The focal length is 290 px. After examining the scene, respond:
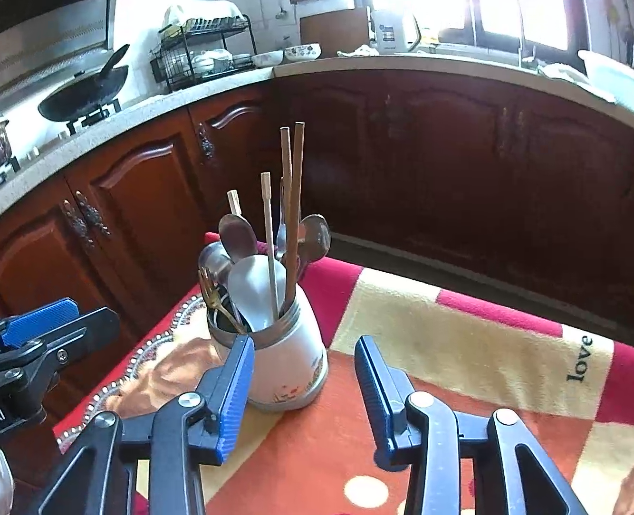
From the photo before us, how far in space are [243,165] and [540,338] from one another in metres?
0.965

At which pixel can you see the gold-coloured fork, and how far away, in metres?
(214, 301), 0.241 metres

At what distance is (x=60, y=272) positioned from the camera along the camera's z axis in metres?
0.508

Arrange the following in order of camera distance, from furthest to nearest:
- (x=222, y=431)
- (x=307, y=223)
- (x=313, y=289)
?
(x=313, y=289) → (x=307, y=223) → (x=222, y=431)

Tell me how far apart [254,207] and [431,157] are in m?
0.653

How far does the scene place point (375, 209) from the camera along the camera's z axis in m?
1.087

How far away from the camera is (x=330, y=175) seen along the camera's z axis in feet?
3.603

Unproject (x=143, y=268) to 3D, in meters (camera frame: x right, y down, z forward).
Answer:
(-0.491, 0.028, 0.729)

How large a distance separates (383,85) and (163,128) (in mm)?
649

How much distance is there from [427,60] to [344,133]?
399 millimetres

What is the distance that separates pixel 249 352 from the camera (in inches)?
4.26

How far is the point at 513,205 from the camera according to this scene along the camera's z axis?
0.760 metres

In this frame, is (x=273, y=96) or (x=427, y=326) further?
(x=273, y=96)

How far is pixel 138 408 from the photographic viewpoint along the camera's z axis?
28.1cm

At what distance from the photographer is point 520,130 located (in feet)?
2.020

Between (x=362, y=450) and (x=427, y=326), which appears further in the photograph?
(x=427, y=326)

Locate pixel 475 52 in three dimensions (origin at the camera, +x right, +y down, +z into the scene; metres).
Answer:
(0.699, -0.893, 0.900)

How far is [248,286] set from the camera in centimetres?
24.6
